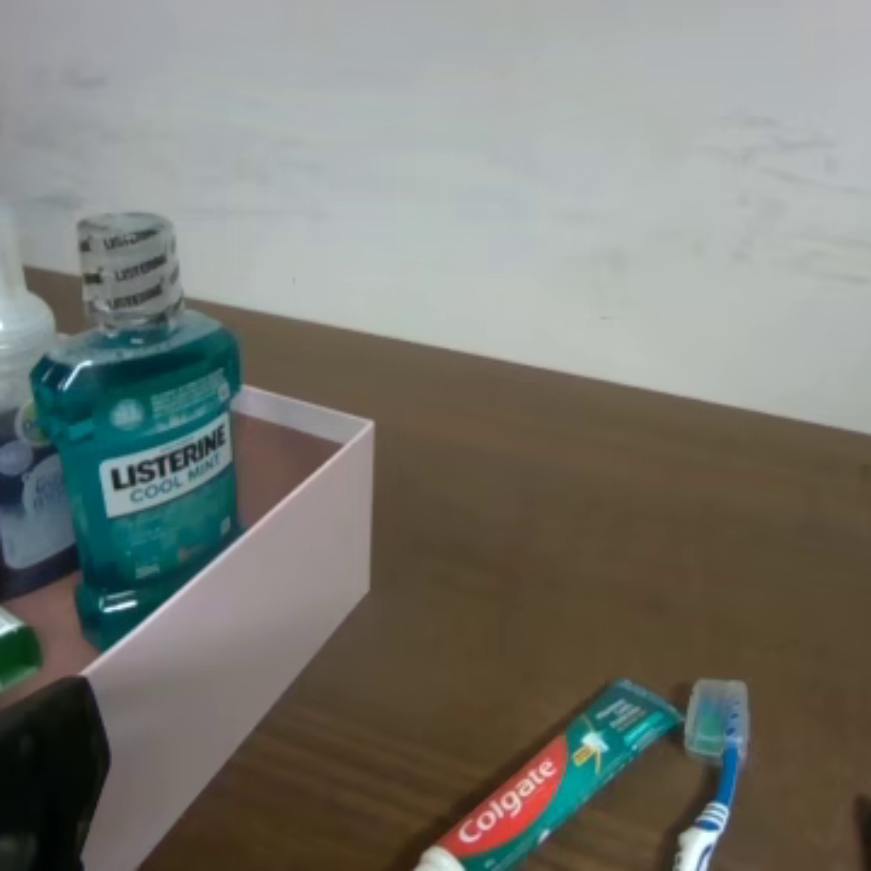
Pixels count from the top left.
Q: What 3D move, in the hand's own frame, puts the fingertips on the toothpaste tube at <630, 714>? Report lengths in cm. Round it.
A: right 6; down 16; forward 17
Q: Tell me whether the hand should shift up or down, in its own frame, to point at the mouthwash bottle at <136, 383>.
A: down
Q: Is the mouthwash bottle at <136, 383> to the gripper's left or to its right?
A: left
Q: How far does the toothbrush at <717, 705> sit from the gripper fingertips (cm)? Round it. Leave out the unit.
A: 25
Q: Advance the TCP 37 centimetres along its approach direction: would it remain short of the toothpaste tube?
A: No.
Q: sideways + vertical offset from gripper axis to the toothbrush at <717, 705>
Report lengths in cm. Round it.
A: right 9; down 16
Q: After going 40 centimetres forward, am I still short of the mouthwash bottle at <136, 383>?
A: No.
